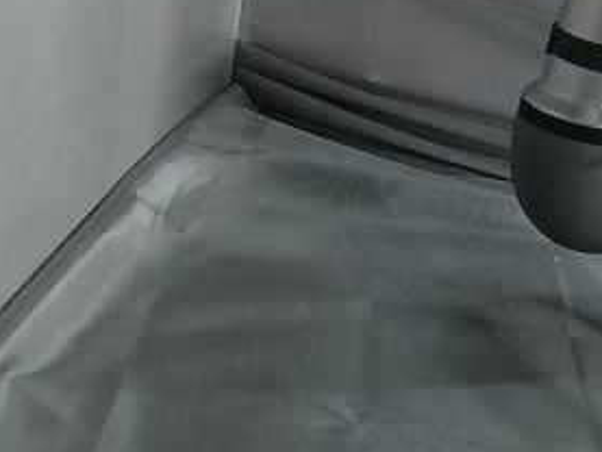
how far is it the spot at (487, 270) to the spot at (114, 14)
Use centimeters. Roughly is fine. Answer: Roughly 49 cm in a straight line.
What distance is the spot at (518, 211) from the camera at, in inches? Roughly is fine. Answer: Estimated at 49 in.
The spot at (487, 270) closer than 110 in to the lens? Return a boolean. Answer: True
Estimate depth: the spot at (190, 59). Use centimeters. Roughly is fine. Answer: Estimated at 114 cm.
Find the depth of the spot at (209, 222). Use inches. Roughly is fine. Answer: The spot at (209, 222) sits about 40 in away.
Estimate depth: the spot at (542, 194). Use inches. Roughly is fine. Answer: 34 in, roughly.
